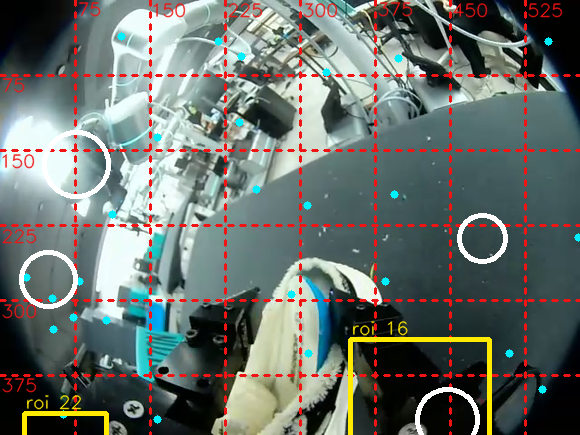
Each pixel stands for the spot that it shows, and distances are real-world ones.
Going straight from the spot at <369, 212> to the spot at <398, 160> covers 58 mm.
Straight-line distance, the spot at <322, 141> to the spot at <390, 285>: 1528 mm.
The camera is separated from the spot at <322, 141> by 1471 mm.
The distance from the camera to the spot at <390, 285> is 126 mm.
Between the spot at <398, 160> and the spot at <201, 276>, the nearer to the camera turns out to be the spot at <398, 160>.
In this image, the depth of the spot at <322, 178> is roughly 223 mm.
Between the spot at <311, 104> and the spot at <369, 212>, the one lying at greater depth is the spot at <311, 104>.
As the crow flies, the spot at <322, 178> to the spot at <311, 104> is 2090 mm.
